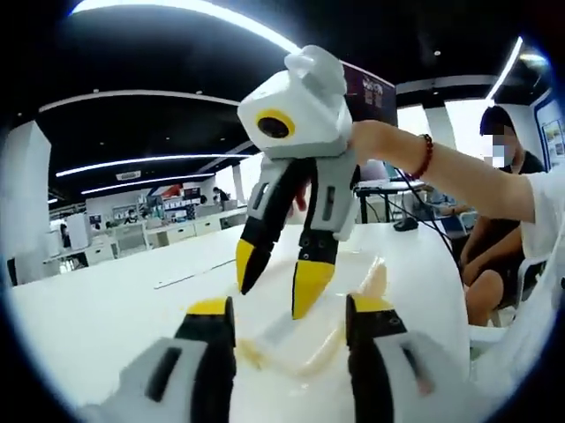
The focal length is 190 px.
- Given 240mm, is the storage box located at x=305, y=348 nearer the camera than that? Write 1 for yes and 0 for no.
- 1
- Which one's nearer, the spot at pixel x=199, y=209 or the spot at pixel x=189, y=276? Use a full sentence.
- The nearer to the camera, of the spot at pixel x=199, y=209 and the spot at pixel x=189, y=276, is the spot at pixel x=189, y=276.
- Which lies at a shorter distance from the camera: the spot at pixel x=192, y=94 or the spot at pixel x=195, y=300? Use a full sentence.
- Of the spot at pixel x=192, y=94 and the spot at pixel x=195, y=300, the lower depth value goes to the spot at pixel x=195, y=300.
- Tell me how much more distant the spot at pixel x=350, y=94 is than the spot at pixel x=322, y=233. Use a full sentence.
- From the camera, the spot at pixel x=350, y=94 is more distant than the spot at pixel x=322, y=233 by 589mm.
